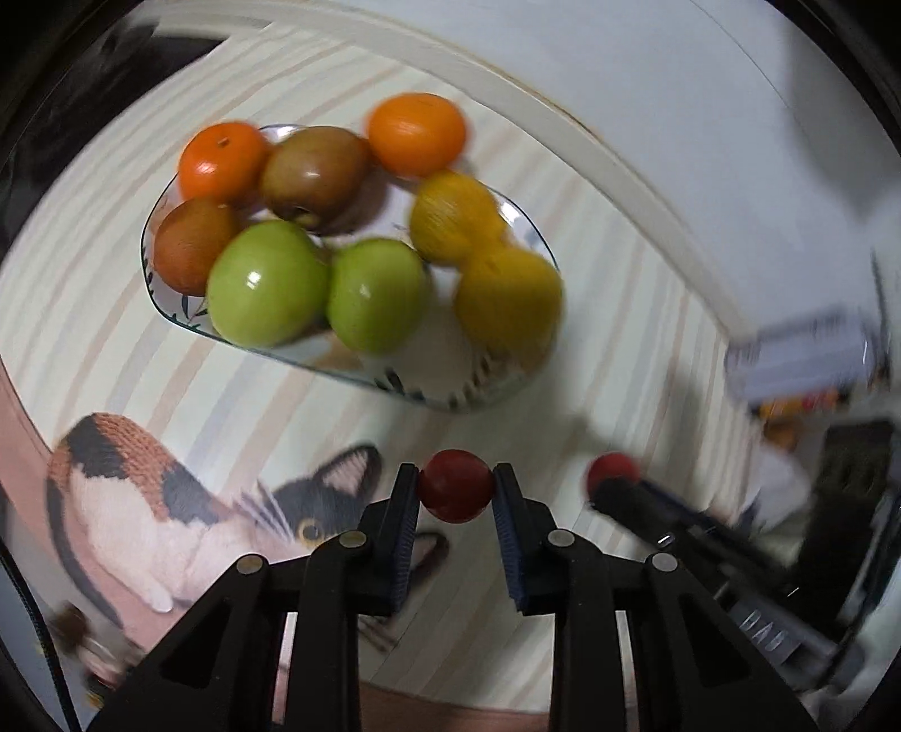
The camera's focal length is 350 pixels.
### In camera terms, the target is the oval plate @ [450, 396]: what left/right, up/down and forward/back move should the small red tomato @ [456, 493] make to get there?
0 inches to the left, 1 inch up and 4 inches forward

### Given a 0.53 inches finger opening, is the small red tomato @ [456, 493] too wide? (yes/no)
yes

